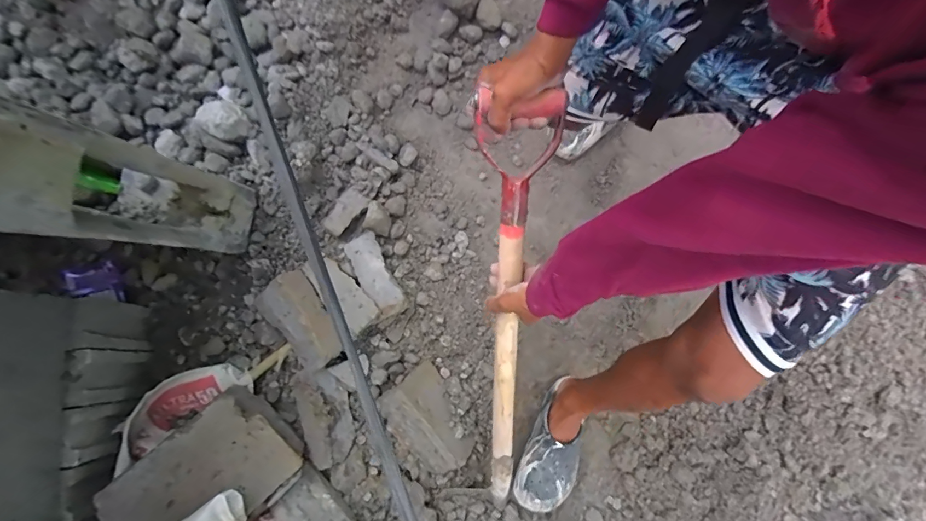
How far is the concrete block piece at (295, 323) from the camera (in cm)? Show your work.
Edges: (271, 280), (334, 358)
Real span ≈ 21.1 cm
Span in pixels = √((334 − 271)² + (358 − 280)²) = 100 px
Focal length ≈ 410 px
Distance from the camera = focal length × real span / span in pixels = 410 × 21.1 / 100 = 86.5 cm
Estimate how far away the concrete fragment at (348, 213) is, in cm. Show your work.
Edges: (360, 193), (325, 229)
Real span ≈ 11.8 cm
Span in pixels = √((360 − 325)² + (229 − 193)²) = 50 px
Distance from the camera = focal length × real span / span in pixels = 410 × 11.8 / 50 = 96.8 cm
